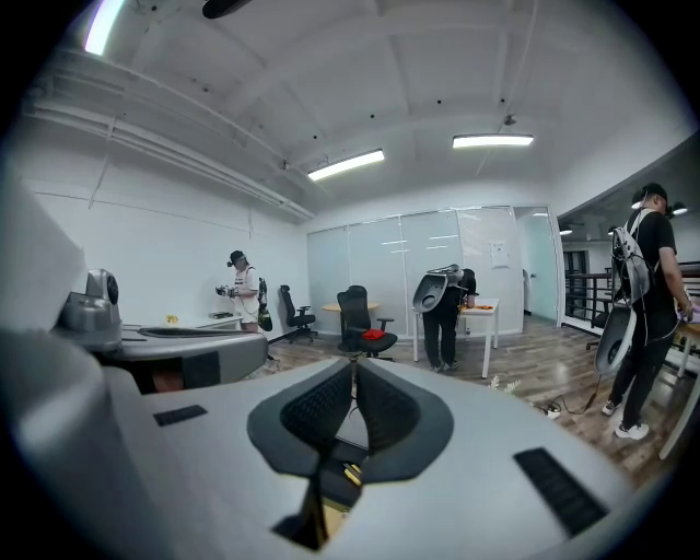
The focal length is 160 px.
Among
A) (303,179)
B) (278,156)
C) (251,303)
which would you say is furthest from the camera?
(303,179)

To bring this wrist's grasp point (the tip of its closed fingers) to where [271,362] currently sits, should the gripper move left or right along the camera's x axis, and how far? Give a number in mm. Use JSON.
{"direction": "left", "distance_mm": 1221}

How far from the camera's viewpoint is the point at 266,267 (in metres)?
3.009

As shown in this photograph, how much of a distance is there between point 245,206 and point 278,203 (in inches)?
24.49

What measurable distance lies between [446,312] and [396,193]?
8.554ft

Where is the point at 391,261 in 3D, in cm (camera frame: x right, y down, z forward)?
(70.8, -32.8, 312.9)

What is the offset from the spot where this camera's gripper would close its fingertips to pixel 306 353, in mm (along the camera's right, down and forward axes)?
(-782, 1194, 2454)

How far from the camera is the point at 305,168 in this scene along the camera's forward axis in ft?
10.158

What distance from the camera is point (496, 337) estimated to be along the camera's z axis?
198.3 centimetres

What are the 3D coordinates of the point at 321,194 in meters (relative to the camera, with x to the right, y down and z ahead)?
(-0.818, -2.091, 3.771)

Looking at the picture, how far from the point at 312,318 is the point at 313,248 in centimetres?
162.4

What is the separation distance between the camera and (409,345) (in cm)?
266.8

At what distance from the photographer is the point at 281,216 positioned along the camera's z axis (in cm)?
343.0

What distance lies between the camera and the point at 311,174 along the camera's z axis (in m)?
2.318

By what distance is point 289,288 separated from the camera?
136.40 inches

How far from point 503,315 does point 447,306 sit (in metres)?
1.930

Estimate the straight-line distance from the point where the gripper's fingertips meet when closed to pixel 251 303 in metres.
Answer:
2.341

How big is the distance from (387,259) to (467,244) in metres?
1.515

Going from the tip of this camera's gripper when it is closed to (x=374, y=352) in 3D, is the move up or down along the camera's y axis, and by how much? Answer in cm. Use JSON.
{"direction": "down", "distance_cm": 74.3}

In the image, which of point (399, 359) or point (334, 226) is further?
point (334, 226)

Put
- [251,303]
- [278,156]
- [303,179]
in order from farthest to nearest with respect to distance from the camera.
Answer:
[303,179] > [278,156] > [251,303]

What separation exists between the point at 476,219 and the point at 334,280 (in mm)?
3095

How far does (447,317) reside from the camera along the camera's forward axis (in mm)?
1587

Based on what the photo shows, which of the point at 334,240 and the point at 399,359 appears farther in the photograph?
the point at 334,240

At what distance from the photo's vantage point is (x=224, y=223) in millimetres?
2243

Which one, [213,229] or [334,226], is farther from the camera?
[334,226]

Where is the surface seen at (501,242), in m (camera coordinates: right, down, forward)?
(2.667, -0.667, 2.380)
